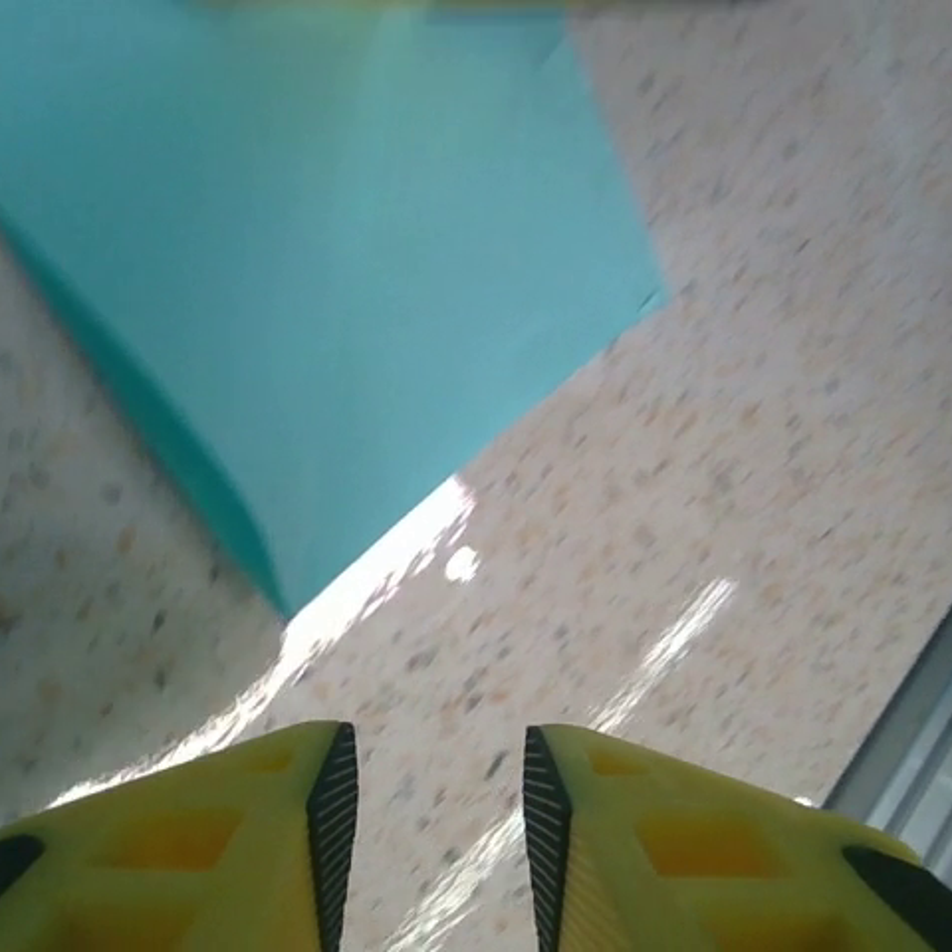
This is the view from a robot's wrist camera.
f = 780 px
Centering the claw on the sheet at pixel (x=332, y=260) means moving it 2 cm left and 5 cm up.
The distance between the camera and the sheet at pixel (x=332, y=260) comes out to 12 cm.
